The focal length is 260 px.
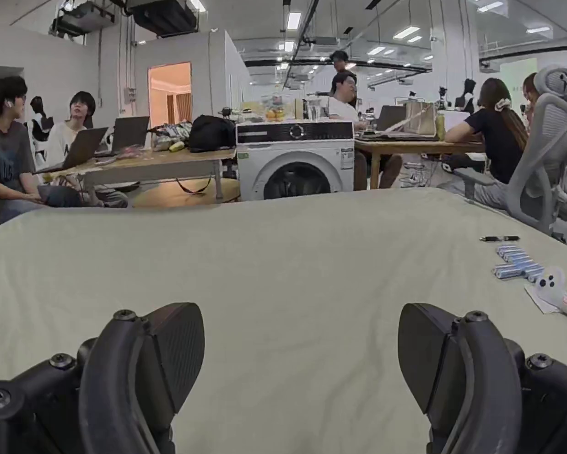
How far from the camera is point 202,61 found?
5013 millimetres

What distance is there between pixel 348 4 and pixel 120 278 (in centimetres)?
931.7

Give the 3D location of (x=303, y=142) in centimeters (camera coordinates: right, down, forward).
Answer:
(9.2, -40.2, 119.5)

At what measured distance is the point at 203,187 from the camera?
1659mm

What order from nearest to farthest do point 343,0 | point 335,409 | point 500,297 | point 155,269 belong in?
point 335,409 < point 500,297 < point 155,269 < point 343,0

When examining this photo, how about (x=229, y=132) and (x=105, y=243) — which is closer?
(x=105, y=243)

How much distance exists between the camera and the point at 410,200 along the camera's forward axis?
0.88 metres

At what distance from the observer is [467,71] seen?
4361 millimetres

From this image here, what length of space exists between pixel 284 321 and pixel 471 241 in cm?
49.3

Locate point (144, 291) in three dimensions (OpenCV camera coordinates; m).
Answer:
(-0.264, 0.130, 0.449)

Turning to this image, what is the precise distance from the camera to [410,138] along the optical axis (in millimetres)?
1222

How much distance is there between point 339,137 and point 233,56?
6.29 meters

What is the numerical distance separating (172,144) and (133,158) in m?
0.24

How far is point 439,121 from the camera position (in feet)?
3.91

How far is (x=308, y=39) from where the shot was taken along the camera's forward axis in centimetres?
655.2

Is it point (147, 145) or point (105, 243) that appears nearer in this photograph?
point (105, 243)

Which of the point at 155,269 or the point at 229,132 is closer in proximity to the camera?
the point at 155,269

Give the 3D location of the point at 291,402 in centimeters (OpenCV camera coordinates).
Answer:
(0.6, 20.2, 25.7)

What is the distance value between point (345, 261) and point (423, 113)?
1.13 metres

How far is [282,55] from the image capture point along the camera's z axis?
6763 millimetres

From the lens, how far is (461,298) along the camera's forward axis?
1.213 ft

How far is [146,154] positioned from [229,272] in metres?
0.92

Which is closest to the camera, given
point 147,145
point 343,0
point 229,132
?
point 229,132
